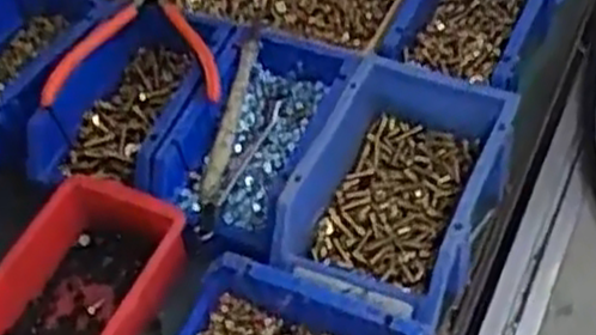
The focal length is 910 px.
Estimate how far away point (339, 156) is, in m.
0.601
